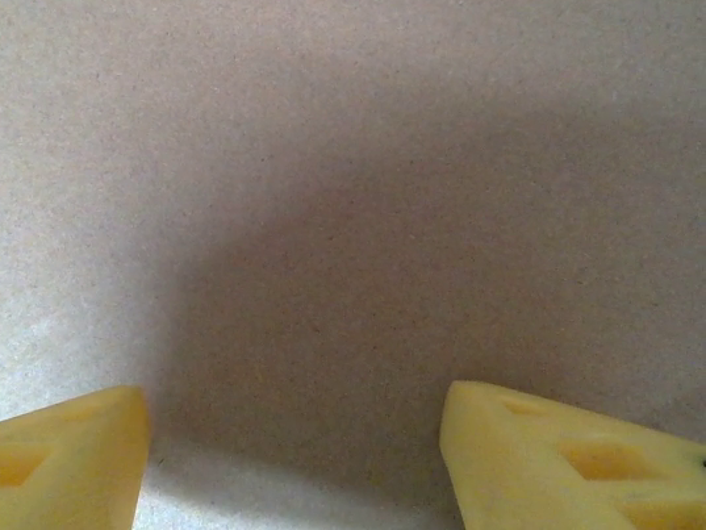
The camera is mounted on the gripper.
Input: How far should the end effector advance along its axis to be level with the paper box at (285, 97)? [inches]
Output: about 1.2in
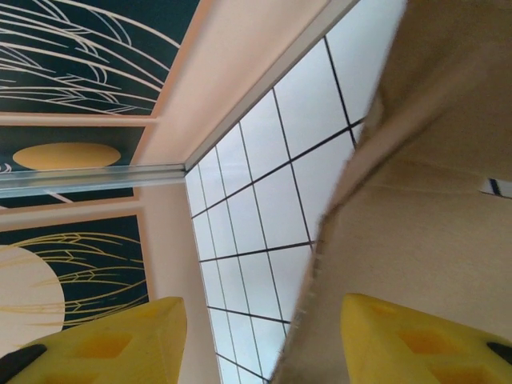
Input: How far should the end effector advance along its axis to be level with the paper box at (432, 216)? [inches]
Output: about 4.7in
